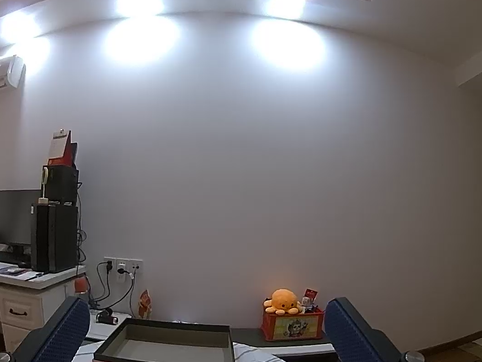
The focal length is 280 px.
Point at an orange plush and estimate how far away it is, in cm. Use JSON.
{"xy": [282, 303], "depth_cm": 142.9}
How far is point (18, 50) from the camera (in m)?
1.733
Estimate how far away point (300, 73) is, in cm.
165.4
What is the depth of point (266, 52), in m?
1.662
